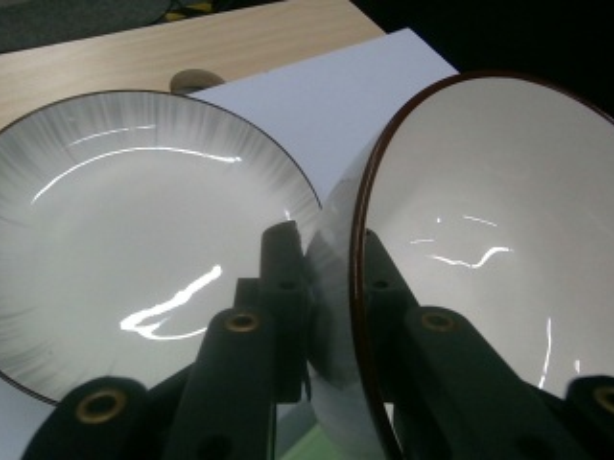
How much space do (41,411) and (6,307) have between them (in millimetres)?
47

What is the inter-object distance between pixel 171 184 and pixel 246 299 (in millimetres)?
176

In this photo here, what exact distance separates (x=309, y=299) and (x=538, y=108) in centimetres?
6.8

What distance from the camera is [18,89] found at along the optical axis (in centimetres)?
27.2

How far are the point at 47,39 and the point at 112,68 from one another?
1.113 meters

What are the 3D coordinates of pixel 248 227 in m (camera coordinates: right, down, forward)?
(-0.035, -0.002, 0.242)

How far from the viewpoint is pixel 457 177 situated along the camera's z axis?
0.377 ft

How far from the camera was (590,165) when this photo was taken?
10.6cm

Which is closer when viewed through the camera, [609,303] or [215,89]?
[609,303]

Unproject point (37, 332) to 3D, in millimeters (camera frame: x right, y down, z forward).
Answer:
(-117, 45, 170)

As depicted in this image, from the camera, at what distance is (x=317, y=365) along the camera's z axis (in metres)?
0.078

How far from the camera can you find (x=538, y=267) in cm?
12.4

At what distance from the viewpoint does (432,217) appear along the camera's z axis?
126 millimetres

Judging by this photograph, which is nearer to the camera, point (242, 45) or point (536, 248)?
point (536, 248)

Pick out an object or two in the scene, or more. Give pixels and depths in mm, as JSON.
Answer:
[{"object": "shallow ribbed white plate", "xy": [108, 230], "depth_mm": 213}]

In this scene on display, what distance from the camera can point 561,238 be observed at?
0.386 feet

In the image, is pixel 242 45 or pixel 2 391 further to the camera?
pixel 242 45

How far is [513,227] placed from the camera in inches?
4.98
